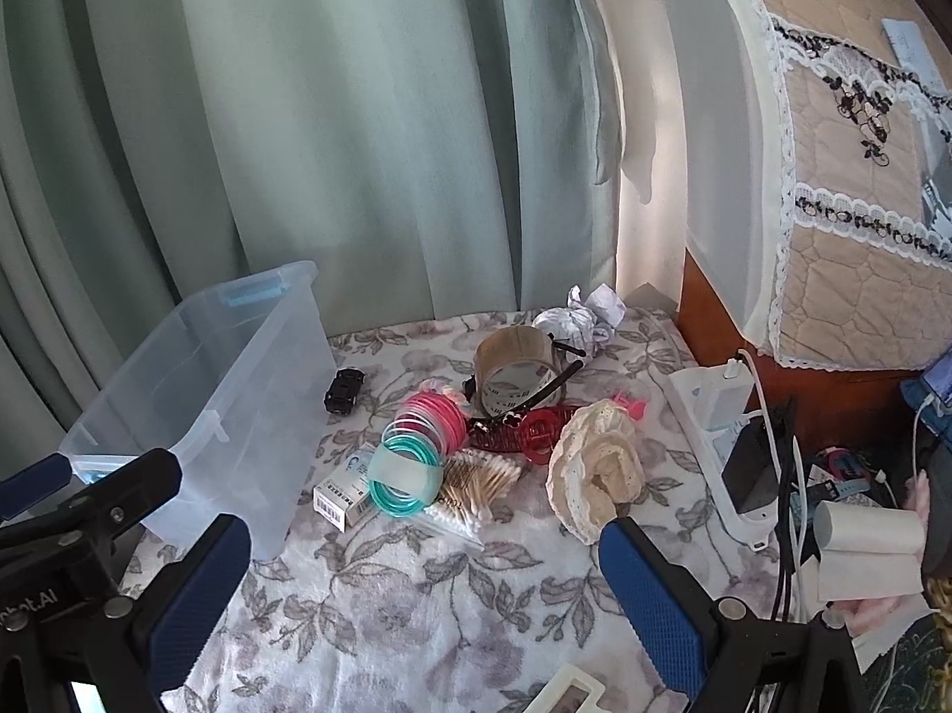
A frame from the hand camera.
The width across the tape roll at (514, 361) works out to 7.5 cm.
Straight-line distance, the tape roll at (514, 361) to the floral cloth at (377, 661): 26.8 cm.
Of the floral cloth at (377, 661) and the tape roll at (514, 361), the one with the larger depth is the tape roll.
